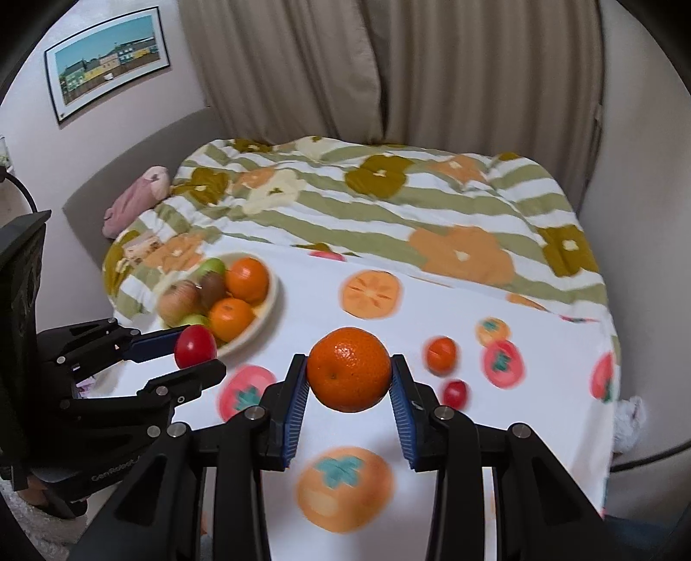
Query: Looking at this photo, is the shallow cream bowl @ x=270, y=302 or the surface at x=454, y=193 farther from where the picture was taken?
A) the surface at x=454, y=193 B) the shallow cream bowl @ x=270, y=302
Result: A) the surface at x=454, y=193
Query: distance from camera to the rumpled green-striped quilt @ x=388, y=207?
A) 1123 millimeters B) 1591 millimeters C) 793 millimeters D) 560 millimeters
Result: C) 793 millimeters
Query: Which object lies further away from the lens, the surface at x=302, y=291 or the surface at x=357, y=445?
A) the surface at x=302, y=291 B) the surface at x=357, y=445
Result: A) the surface at x=302, y=291
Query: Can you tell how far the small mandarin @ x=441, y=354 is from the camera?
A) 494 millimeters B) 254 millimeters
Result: B) 254 millimeters
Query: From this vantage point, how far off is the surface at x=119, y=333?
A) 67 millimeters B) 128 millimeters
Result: B) 128 millimeters
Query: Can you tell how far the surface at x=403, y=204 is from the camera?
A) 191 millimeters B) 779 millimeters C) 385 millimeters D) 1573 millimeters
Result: B) 779 millimeters
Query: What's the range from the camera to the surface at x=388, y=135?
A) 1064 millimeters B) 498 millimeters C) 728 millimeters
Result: A) 1064 millimeters
